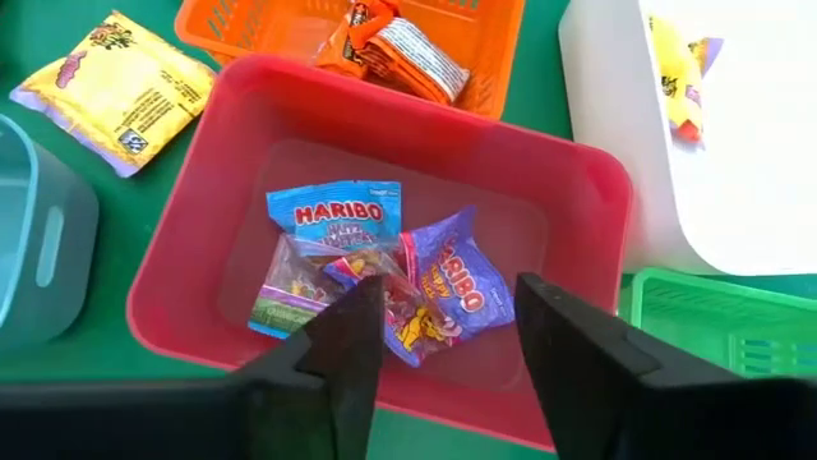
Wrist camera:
**How far forward along the approach axis does the green bin at (728, 325) sit relative to the gripper's fingertips?**
Approx. 9.9 cm

**In the end effector's frame, what displacement reaches the red bin at (382, 152)?**
2.4 cm to the left, then 1.5 cm up, then 13.2 cm forward

**How far should the hand move laterally to line up with the green bin at (728, 325)?**
16.7 cm to the right

